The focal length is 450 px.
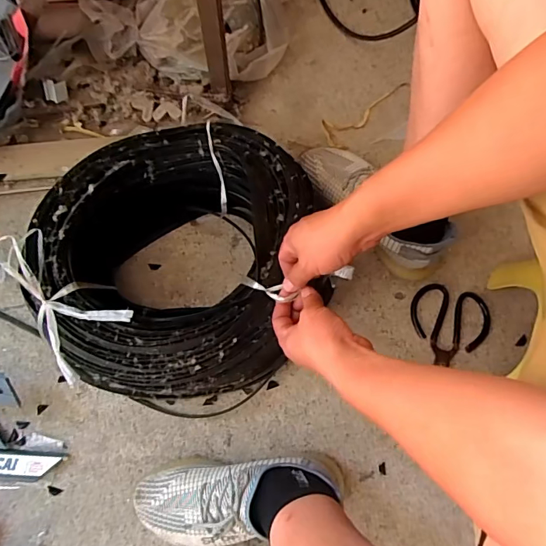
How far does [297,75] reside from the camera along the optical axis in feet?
2.746

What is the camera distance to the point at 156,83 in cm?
82.4

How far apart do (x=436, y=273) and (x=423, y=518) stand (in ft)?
1.213

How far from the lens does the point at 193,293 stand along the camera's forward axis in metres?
0.728

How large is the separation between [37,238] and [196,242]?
0.243m

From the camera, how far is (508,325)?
0.724 metres

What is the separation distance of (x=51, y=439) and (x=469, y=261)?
71.6cm

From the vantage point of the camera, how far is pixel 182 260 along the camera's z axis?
747 mm

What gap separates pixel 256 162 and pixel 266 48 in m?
0.317

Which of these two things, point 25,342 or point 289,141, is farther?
point 289,141

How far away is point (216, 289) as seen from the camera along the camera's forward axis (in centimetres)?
73.0

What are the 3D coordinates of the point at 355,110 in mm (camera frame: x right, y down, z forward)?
(150, -297, 817)

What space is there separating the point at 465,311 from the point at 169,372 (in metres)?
0.475

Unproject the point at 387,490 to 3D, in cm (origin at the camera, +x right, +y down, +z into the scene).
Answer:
(16.9, 32.1, 66.0)

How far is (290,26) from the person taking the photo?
0.858 m

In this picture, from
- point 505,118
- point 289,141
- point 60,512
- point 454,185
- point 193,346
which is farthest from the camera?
point 289,141

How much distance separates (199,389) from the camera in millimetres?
638

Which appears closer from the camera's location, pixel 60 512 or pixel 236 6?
pixel 60 512

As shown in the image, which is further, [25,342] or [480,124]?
[25,342]

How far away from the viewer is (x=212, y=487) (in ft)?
1.897

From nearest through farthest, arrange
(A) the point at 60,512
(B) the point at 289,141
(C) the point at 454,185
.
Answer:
1. (C) the point at 454,185
2. (A) the point at 60,512
3. (B) the point at 289,141

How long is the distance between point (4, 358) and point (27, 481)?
18.9 centimetres

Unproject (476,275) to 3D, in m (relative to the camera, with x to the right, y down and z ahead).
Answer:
(0.339, 0.003, 0.747)
